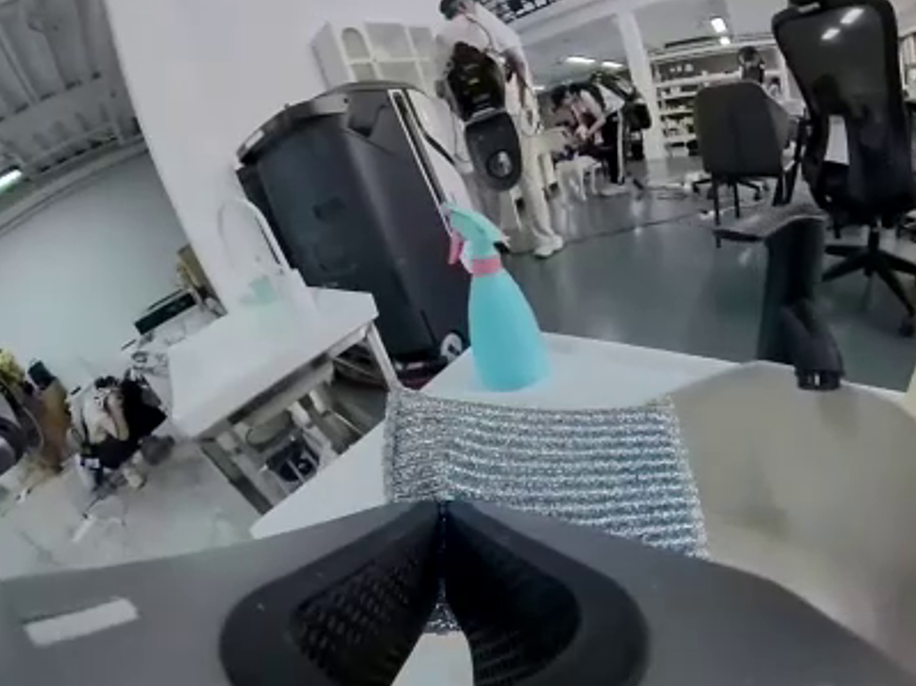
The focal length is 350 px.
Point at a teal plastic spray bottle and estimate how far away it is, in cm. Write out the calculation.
Pixel: (508, 349)
Endpoints: (478, 214), (517, 389)
Size in pixels = √((517 - 478)² + (389 - 214)²) = 179 px
True size ≈ 19.4 cm
Distance from the camera = focal length × true size / size in pixels = 350 × 19.4 / 179 = 37.9 cm
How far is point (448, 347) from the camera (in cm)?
128.2
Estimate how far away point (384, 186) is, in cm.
107.4
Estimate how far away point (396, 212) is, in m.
1.112
